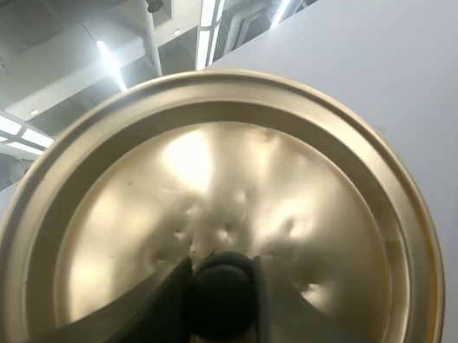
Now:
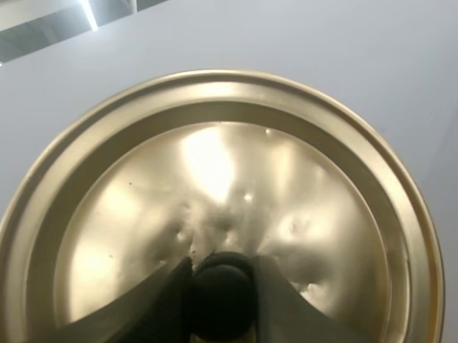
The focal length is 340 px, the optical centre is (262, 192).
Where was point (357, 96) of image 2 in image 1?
[376, 127]
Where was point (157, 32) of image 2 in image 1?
hidden
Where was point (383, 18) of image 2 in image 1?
[389, 51]
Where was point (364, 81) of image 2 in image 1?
[380, 111]
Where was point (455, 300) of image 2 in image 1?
out of view
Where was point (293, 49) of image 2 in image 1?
hidden
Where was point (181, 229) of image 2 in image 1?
moved
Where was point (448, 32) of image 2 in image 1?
[455, 51]
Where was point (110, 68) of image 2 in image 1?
hidden
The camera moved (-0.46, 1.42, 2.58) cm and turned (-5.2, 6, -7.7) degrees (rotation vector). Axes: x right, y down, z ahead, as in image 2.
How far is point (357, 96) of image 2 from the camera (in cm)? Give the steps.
Same point in image 1: (376, 127)
Lens distortion: small
Corrected for the turn = (376, 127) rotated by (5.2, -6, 7.7) degrees = (349, 110)
Disparity in y = 110 - 96 = 14 px
Pixels from centre = 110 - 192 = -82 px
Depth = (focal length * move down - pixels from centre * move ahead) / disparity = (340 * 1.42 - (-82) * 2.58) / 14 = (482.8 - (-211.56)) / 14 = 694.36 / 14 = 49.6 cm
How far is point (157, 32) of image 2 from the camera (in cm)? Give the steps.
Same point in image 1: hidden, so can't triangulate
Depth by eye ≈ 39.0 cm
